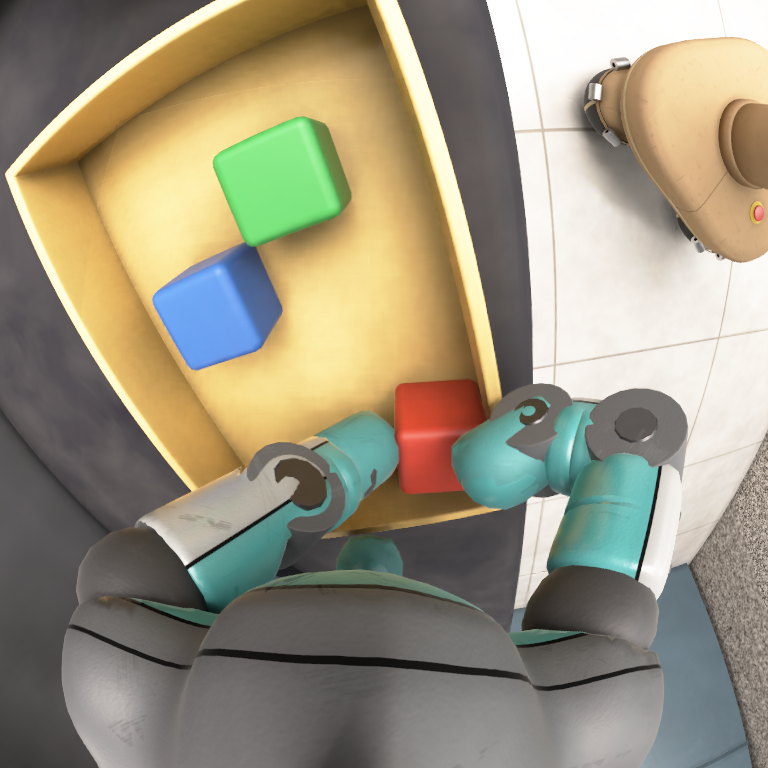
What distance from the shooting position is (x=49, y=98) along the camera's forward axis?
0.074m

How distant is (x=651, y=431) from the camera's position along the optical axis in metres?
0.064

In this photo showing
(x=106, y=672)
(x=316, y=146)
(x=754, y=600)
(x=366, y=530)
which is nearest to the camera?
(x=106, y=672)

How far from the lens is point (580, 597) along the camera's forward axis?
0.049 m

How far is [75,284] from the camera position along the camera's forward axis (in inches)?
3.41

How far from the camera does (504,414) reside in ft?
0.298

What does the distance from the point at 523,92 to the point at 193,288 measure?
0.851 m

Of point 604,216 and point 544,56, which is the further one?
point 604,216

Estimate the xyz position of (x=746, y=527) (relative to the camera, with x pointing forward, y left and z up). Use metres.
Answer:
(1.232, -1.788, -0.708)

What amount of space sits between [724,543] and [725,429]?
89.4 centimetres

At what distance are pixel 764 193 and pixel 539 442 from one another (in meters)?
0.890

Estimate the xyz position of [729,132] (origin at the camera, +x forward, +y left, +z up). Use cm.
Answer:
(37.2, -58.7, 42.7)

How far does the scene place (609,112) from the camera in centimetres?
51.0

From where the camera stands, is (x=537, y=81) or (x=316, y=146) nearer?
(x=316, y=146)

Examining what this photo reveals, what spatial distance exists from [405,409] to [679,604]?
256.6 centimetres

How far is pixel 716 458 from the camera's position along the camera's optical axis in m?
1.199

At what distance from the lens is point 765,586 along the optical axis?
39.80 inches

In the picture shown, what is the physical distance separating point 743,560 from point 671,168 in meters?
1.981

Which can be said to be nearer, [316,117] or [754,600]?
[316,117]

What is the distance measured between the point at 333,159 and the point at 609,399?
84mm

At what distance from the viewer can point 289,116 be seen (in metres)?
0.085

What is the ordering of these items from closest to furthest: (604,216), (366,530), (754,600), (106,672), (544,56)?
(106,672) < (366,530) < (544,56) < (604,216) < (754,600)

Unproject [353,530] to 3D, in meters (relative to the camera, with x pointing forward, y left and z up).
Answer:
(0.133, 0.011, -0.053)
